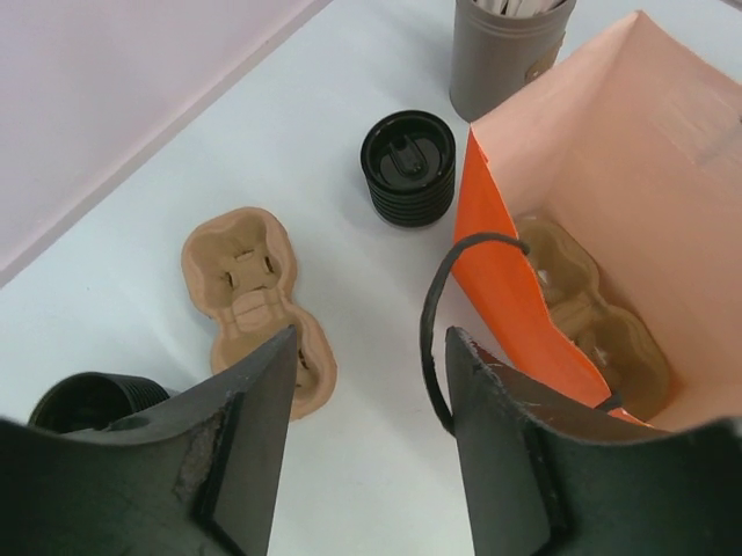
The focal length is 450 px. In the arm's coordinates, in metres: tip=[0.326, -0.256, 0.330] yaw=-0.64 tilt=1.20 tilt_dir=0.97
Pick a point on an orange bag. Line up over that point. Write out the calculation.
Orange bag: at (617, 147)
Spot straight below the gripper: (413, 398)
Error right in the picture ≈ 0.151 m
Error up in the picture ≈ 0.147 m
Picture right, in the arm's axes = (cos(yaw), sin(yaw)) = (cos(-0.64), sin(-0.64)) = (0.802, -0.597)
Picture up, in the arm's axes = (-sin(yaw), cos(yaw)) = (0.597, 0.802)
Move = error right · picture right + error up · picture up = 0.151 · (0.802, -0.597) + 0.147 · (0.597, 0.802) = (0.209, 0.028) m
Goal = tip + move = (0.326, -0.256) + (0.209, 0.028) = (0.535, -0.228) m
Distance to move = √(0.209² + 0.028²) = 0.211 m
Lined up before moving (within 0.02 m)? 0.211 ≥ 0.02, so no
